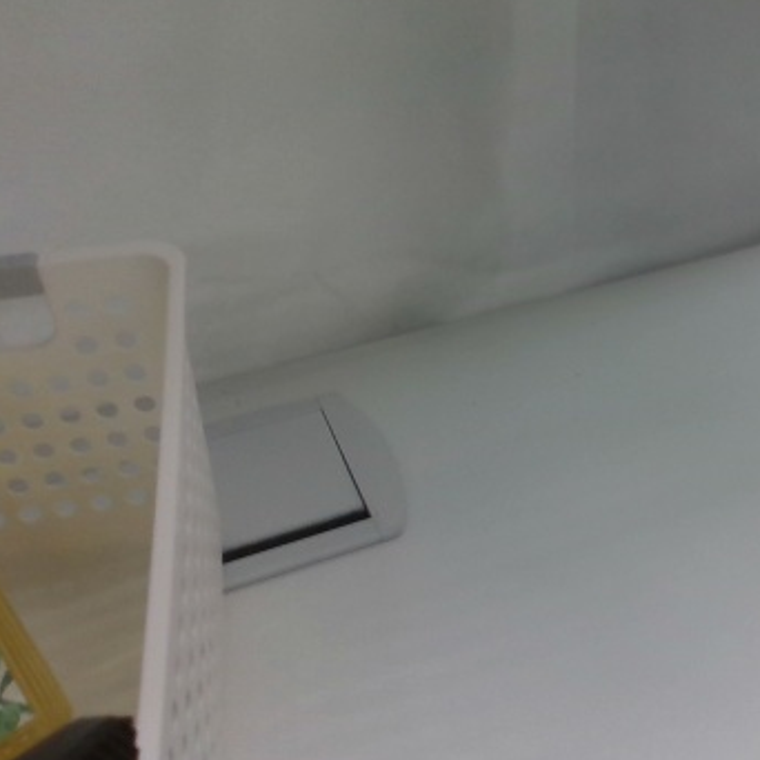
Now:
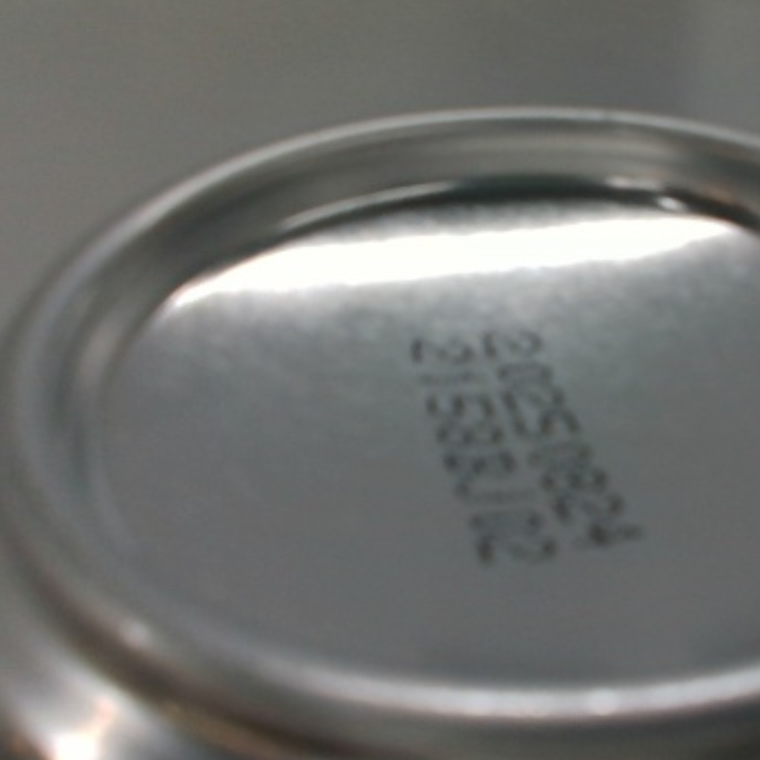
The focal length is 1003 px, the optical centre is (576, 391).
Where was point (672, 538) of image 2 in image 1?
out of view
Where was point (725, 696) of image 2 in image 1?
out of view
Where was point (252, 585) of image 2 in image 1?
out of view
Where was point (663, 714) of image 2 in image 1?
out of view
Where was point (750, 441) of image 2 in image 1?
out of view
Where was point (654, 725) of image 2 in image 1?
out of view
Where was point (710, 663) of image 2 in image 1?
out of view
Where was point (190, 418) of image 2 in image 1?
out of view
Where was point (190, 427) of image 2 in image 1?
out of view
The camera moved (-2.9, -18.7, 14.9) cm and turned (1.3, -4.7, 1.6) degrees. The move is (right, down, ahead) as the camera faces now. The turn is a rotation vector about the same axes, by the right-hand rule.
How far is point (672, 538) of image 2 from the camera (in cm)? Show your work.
Same point in image 1: out of view, so can't triangulate
Estimated depth ≈ 20.8 cm
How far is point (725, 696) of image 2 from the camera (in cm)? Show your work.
Same point in image 1: out of view, so can't triangulate
Estimated depth ≈ 17.8 cm
